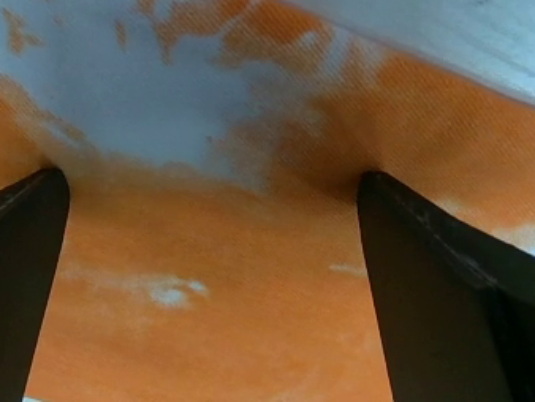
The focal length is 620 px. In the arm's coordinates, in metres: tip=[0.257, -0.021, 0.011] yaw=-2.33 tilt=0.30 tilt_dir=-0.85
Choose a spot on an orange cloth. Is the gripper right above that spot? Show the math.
Orange cloth: at (209, 355)
Where the gripper would land: (210, 181)
Error right in the image: about -0.002 m
Error up in the image: about -0.069 m
Image right, in the arm's axes = (cos(yaw), sin(yaw)) = (cos(-2.33), sin(-2.33)) = (-0.688, -0.725)
Image up, in the arm's axes = (-sin(yaw), cos(yaw)) = (0.725, -0.688)
Move = error right * image right + error up * image up = -0.002 * (-0.688, -0.725) + (-0.069) * (0.725, -0.688) = (-0.049, 0.049) m
Target = tip + move = (0.257, -0.021) + (-0.049, 0.049) = (0.208, 0.028) m
Length of the move = sqrt((-0.049)^2 + 0.049^2) = 0.069 m
Lined up (within 0.02 m)? 0.069 >= 0.02, so no
